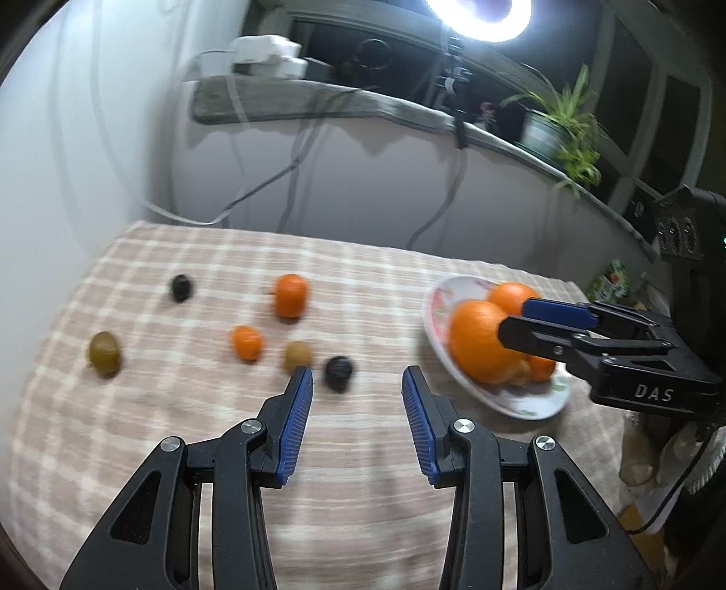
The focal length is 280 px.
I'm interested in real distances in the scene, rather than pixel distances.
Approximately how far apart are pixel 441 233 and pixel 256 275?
0.40 metres

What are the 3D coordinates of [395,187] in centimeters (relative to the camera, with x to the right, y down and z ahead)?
(6.8, -20.5, 46.6)

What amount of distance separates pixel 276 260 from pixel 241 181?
0.783 ft

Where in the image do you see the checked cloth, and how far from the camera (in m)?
(318, 499), 0.136 m

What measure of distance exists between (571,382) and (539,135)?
542mm

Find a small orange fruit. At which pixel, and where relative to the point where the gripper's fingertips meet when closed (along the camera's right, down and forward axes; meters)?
(246, 343), offset (-0.081, -0.004, 0.062)

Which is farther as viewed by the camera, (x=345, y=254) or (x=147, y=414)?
(x=345, y=254)

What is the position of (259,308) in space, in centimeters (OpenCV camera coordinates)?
(-8.8, 0.6, 24.1)

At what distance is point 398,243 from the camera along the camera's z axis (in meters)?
0.55

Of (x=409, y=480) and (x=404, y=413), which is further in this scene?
(x=404, y=413)

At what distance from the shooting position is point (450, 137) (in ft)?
1.32

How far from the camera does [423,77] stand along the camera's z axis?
1.332 feet

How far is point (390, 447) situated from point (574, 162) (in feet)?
1.79

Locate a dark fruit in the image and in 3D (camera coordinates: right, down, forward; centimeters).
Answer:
[338,372], at (-1.3, 5.0, 19.2)

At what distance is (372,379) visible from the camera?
0.21 m

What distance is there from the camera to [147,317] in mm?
197

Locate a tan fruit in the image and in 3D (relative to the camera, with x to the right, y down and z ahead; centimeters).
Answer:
[298, 356], at (-4.2, 3.9, 19.3)

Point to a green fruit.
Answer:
[105, 353]

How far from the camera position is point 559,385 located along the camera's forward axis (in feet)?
0.70

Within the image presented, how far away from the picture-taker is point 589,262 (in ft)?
2.08

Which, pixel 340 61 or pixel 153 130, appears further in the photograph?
pixel 340 61

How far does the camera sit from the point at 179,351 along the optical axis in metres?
0.18

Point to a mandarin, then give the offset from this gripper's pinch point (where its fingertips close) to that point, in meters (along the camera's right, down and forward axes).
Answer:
(291,295), offset (-0.054, -0.040, 0.093)
